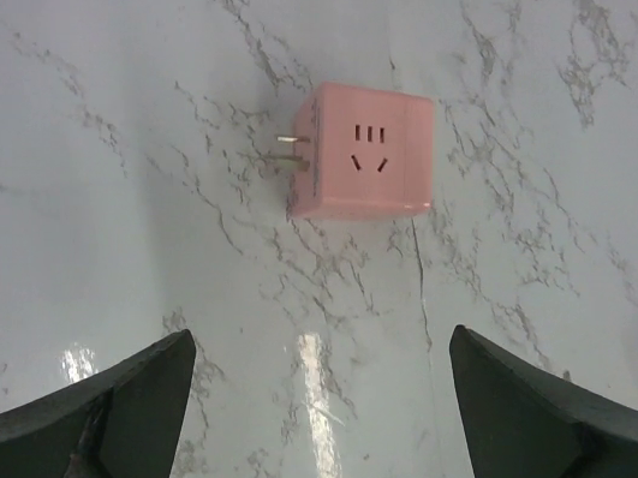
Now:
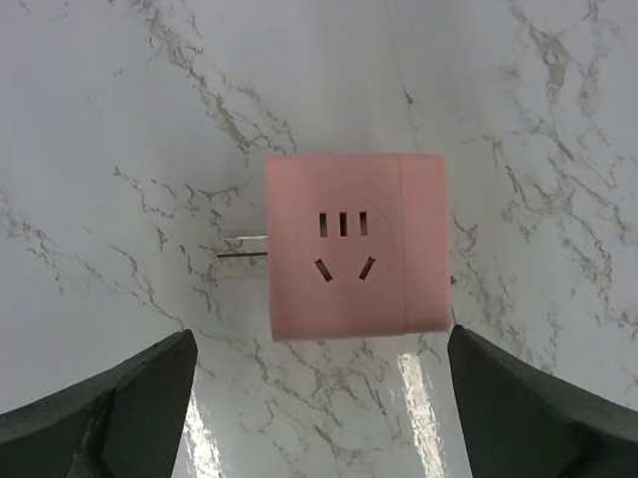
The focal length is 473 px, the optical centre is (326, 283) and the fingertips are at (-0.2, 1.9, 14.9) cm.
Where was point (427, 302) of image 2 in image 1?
[417, 191]
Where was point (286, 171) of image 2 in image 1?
[336, 91]
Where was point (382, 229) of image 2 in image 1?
[393, 141]
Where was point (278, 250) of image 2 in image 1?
[328, 143]
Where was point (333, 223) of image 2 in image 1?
[363, 132]
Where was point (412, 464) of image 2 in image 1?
[379, 330]
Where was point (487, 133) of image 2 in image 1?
[442, 99]
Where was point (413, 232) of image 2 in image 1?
[412, 145]
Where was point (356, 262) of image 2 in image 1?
[376, 160]
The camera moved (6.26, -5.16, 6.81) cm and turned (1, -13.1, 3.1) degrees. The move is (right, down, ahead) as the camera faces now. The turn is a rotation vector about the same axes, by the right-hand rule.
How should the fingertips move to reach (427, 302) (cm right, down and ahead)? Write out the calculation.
Match in image 1: (417, 191)
Lens distortion: small
Corrected for the turn = (417, 191) rotated by (-1, 13.1, -3.1) degrees = (530, 185)
Parallax in y = 185 - 302 = -117 px
Pixels from centre = 185 - 283 = -98 px
Depth = (focal length · move down - pixels from centre · move ahead) / parallax = (473 · (-5.16) - (-98) · 6.81) / (-117) = (-2440.68 - (-667.38)) / (-117) = -1773.3 / (-117) = 15.2 cm
Right of the camera = (x - centre x) · depth / focal length = (427 - 326) · 15.2 / 473 = 3.2 cm
Down from the camera = (y - centre y) · depth / focal length = (302 - 283) · 15.2 / 473 = 0.6 cm
Offset = (right, down, depth) - fingertips = (3.2, 0.6, 15.2) - (-0.2, 1.9, 14.9) = (3.4, -1.3, 0.3) cm
If I closed now, would that point be between the fingertips? maybe
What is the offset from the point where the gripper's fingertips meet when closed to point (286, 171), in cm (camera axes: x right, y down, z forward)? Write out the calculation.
Match in image 1: (336, 91)
Lens distortion: small
Corrected for the turn = (336, 91) rotated by (-1, 13.1, -3.1) degrees = (436, 92)
Parallax in x = 436 - 286 = 150 px
Pixels from centre = 436 - 326 = 110 px
Depth = (focal length · move right - pixels from centre · move ahead) / parallax = (473 · 6.26 - 110 · 6.81) / 150 = (2960.98 - 749.1) / 150 = 2211.88 / 150 = 14.7 cm
Right of the camera = (x - centre x) · depth / focal length = (286 - 326) · 14.7 / 473 = -1.2 cm
Down from the camera = (y - centre y) · depth / focal length = (171 - 283) · 14.7 / 473 = -3.5 cm
Offset = (right, down, depth) - fingertips = (-1.2, -3.5, 14.7) - (-0.2, 1.9, 14.9) = (-1.0, -5.4, -0.2) cm
If I closed now, would that point be between the fingertips? no
